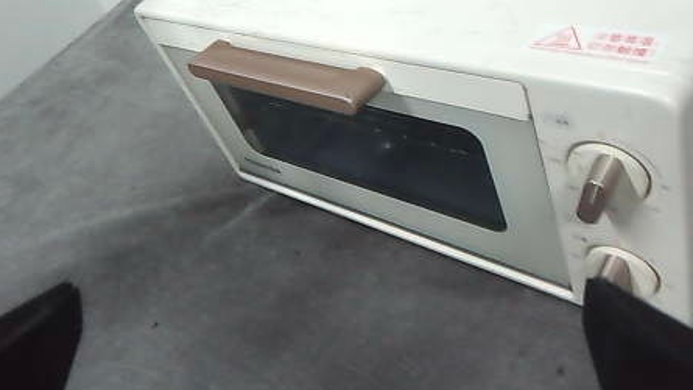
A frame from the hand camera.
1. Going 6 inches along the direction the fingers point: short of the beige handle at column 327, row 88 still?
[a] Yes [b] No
[a]
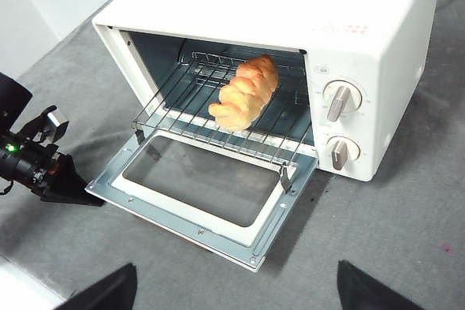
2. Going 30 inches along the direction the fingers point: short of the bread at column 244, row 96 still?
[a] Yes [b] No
[b]
